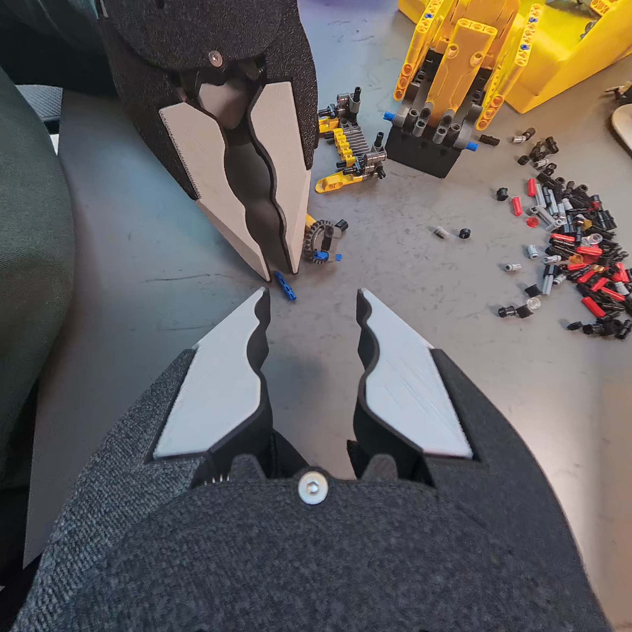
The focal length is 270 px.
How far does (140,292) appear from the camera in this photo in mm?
180

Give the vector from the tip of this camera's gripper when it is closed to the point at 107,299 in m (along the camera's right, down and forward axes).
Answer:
(-0.139, 0.003, 0.025)

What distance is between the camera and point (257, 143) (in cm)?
14.2

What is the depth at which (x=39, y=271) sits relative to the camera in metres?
0.152

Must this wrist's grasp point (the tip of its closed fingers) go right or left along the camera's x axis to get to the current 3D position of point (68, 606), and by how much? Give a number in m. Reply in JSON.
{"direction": "left", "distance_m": 0.037}

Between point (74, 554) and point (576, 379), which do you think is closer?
point (74, 554)

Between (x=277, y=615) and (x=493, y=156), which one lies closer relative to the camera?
(x=277, y=615)

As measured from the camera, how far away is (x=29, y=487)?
0.469 feet

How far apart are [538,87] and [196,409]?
0.335 metres

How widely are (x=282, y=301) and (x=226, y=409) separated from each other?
0.388 feet

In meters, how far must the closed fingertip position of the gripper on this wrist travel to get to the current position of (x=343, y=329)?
0.041

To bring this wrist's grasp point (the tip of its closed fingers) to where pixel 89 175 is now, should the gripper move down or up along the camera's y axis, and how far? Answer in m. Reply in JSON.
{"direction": "up", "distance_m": 0.095}

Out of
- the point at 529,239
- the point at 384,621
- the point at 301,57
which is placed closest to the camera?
the point at 384,621

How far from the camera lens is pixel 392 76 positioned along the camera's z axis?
0.847 feet

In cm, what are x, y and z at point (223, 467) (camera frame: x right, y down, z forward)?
(-2.3, 3.7, 6.5)

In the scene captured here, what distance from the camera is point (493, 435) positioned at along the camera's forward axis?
6.5 cm

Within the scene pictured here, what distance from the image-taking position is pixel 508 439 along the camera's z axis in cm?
6.4

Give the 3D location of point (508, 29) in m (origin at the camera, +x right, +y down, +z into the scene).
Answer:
(0.143, -0.214, 0.197)

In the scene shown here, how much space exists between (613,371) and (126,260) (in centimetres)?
34.4

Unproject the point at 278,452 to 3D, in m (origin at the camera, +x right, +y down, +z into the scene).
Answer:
(-0.021, 0.079, 0.152)

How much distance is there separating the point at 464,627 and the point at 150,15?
204 mm

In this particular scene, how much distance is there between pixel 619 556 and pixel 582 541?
0.066 feet

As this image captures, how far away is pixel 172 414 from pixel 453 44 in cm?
24.6

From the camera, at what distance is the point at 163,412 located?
7.0 cm

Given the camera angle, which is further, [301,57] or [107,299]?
[107,299]

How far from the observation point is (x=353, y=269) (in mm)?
194

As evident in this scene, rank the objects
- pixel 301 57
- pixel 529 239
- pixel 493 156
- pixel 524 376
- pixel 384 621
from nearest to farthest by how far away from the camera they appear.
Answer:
pixel 384 621 → pixel 301 57 → pixel 524 376 → pixel 529 239 → pixel 493 156
